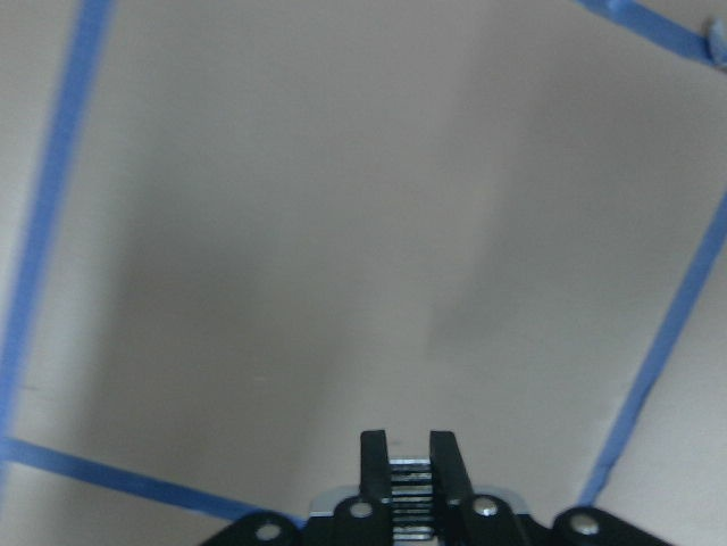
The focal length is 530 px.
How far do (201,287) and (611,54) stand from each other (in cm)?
18.1

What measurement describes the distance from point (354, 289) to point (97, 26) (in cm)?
13.1

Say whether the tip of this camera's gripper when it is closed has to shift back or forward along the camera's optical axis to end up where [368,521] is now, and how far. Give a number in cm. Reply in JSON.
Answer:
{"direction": "back", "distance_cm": 5.1}

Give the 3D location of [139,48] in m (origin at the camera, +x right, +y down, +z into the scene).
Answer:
(-0.080, -0.080, 0.185)

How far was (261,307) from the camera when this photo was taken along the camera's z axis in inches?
8.18

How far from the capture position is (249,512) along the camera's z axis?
8.97 inches

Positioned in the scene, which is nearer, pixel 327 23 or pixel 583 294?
pixel 327 23

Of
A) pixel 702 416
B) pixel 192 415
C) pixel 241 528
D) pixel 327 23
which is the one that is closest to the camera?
pixel 241 528

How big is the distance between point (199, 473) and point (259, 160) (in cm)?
13.1

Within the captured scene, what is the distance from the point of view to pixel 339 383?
0.217 metres

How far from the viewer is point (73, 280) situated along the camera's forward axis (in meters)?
0.199

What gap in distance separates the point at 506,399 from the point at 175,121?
0.566ft

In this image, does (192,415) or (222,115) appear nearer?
(222,115)

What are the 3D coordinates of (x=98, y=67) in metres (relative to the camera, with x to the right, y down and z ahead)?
(-0.094, -0.073, 0.185)

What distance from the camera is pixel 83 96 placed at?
18.6 centimetres

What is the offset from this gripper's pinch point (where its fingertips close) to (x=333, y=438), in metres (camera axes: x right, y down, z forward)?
(-0.026, 0.011, 0.062)

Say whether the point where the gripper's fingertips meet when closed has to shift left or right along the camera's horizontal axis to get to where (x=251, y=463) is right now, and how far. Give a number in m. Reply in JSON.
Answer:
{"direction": "left", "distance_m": 0.061}

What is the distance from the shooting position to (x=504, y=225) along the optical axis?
211 mm

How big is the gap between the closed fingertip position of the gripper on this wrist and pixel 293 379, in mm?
71

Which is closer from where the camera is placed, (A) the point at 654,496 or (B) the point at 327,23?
(B) the point at 327,23

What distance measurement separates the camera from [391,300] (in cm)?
21.2

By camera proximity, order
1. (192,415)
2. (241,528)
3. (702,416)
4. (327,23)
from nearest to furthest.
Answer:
1. (241,528)
2. (327,23)
3. (192,415)
4. (702,416)

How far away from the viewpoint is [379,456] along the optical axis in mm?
141

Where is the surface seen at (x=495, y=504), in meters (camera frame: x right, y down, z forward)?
(0.028, 0.049, 0.114)

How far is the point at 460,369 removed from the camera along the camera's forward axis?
0.221 meters

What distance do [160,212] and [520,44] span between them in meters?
0.148

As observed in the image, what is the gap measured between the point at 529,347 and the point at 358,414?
78mm
